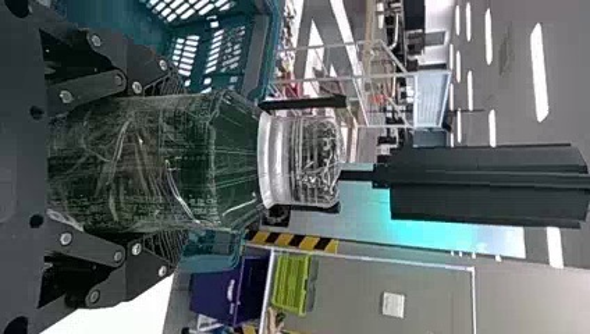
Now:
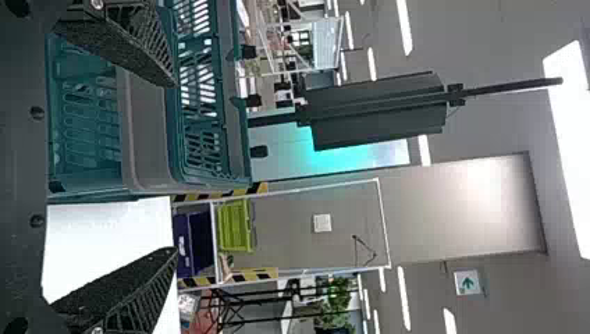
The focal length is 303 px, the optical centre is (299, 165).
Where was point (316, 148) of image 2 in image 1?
[394, 216]
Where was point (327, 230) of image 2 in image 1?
[398, 315]
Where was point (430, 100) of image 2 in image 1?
[565, 183]
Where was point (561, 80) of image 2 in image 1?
out of view
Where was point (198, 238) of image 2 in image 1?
[248, 286]
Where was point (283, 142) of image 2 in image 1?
[360, 202]
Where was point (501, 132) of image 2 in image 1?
out of view
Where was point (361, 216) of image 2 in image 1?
[445, 311]
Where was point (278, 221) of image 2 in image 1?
[342, 289]
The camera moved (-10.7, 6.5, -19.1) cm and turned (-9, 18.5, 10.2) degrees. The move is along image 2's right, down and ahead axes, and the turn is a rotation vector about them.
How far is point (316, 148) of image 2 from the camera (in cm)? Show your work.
Match in image 1: (394, 216)
Lens distortion: small
Corrected for the turn = (394, 216) rotated by (9, -18.5, -10.2) degrees = (296, 158)
Shift in x = 296 − 316 = -20 px
Pixels from centre = 296 − 299 = -3 px
Depth = (focal length × move right − pixels from centre × move ahead) ÷ shift = (303 × (-10.7) − (-3) × (-19.1)) ÷ (-20) = (-3242.1 − 57.3) ÷ (-20) = -3299.4 ÷ (-20) = 165.0 cm
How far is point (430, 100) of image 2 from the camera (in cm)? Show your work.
Match in image 1: (565, 183)
Lens distortion: small
Corrected for the turn = (565, 183) rotated by (9, -18.5, -10.2) degrees = (424, 105)
Shift in x = 424 − 430 = -6 px, too small to triangulate
Depth by eye ≈ 149.8 cm
